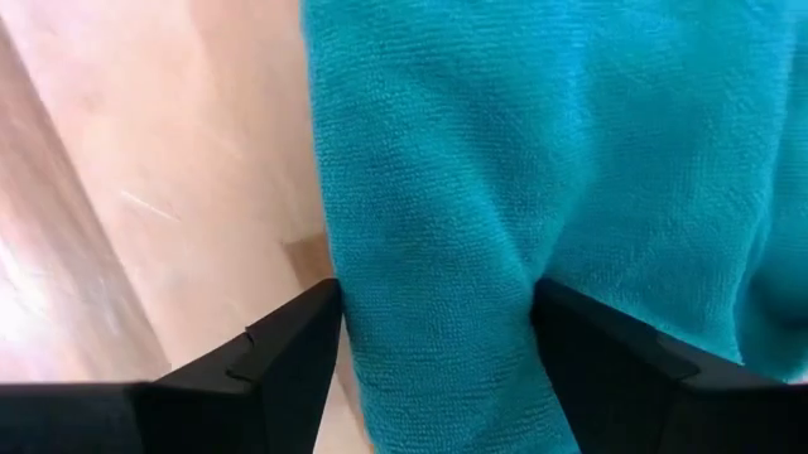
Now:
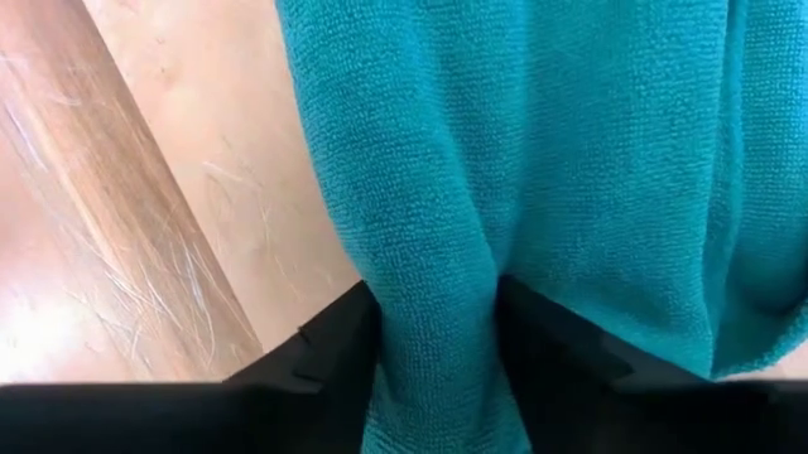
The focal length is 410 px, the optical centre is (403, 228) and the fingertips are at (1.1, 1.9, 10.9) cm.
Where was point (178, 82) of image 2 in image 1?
[100, 112]
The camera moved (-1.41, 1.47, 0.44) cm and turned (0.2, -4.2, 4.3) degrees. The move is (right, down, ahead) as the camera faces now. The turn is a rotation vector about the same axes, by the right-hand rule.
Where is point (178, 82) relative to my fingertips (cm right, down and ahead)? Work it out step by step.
Match in image 1: (100, 112)
Lens distortion: small
Corrected for the turn = (100, 112) rotated by (-0.2, 4.2, -4.3) degrees = (137, 140)
Disparity in y = 140 − 82 = 58 px
Pixels from centre = 140 − 228 = -88 px
Depth = (focal length × move down − pixels from centre × move ahead) ÷ disparity = (410 × 1.47 − (-88) × 0.44) ÷ 58 = (602.7 − (-38.72)) ÷ 58 = 641.42 ÷ 58 = 11.1 cm
Right of the camera = (x − centre x) × depth ÷ focal length = (178 − 403) × 11.1 ÷ 410 = -6.1 cm
Down from the camera = (y − centre y) × depth ÷ focal length = (82 − 228) × 11.1 ÷ 410 = -4.0 cm
From the fingertips = (right, down, depth) − fingertips = (-6.1, -4.0, 11.1) − (1.1, 1.9, 10.9) = (-7.2, -5.9, 0.2) cm
Would the fingertips close on that exact spot? no
